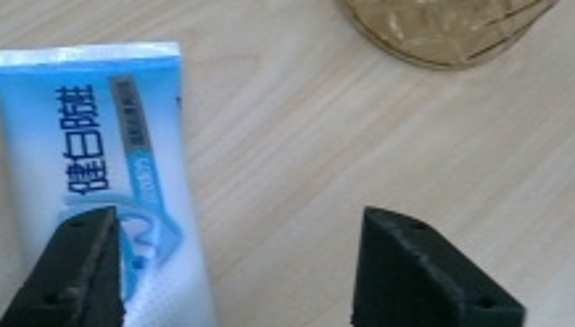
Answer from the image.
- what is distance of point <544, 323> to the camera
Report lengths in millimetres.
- 178 millimetres.
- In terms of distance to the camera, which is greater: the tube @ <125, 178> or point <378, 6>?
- Point <378, 6>.
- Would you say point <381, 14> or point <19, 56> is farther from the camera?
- Point <381, 14>.
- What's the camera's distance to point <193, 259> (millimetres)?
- 137 millimetres.
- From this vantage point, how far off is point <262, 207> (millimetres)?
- 172 millimetres.
